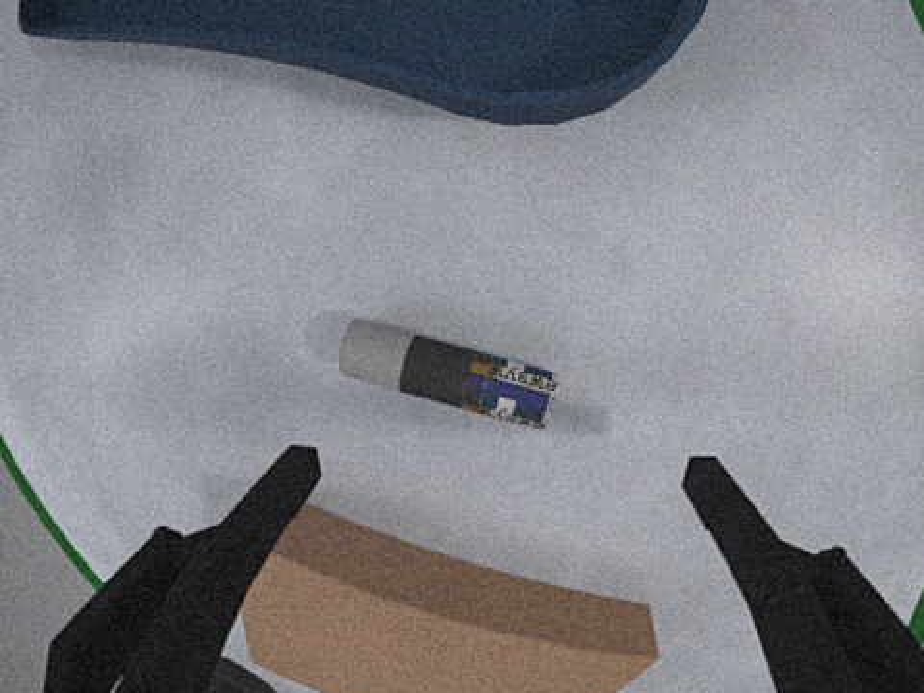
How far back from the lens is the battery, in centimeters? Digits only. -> 12.1
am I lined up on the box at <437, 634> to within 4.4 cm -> No.
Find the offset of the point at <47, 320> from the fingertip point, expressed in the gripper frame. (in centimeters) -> left by 26.1, up by 4.1 and forward by 4.2
